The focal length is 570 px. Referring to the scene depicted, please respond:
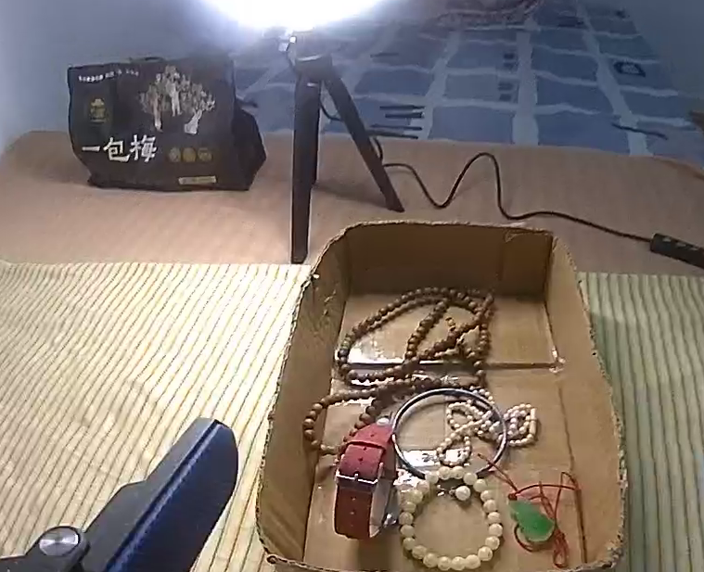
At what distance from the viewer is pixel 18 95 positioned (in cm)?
75.8

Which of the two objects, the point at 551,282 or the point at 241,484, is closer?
the point at 241,484

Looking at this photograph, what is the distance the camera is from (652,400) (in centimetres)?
34.4

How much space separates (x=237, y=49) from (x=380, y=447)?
1.058 meters

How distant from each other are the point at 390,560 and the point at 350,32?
1.092 metres

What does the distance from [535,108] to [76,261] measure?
0.649m

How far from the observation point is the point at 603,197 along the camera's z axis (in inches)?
21.89

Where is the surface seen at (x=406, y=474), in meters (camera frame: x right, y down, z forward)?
(0.030, 0.113, 0.329)

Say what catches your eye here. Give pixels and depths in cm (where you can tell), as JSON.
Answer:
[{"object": "cream bead bracelet", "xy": [450, 527]}, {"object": "black printed bag", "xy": [158, 124], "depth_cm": 60.1}, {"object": "long brown bead strand", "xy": [427, 319]}, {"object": "yellow striped cloth", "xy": [46, 402], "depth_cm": 40.1}, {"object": "shallow cardboard box", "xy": [292, 412], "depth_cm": 32.5}, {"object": "pearl strand", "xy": [510, 425]}]

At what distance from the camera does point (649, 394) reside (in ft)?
1.142

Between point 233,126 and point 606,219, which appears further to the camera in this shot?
point 233,126

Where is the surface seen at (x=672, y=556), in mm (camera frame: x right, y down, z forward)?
(174, 159, 261)

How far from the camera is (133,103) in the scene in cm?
59.6

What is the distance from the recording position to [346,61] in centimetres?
98.1

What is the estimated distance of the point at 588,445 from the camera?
0.980 ft

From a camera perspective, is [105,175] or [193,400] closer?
[193,400]

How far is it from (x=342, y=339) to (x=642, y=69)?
0.887m

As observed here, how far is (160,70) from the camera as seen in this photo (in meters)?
0.563
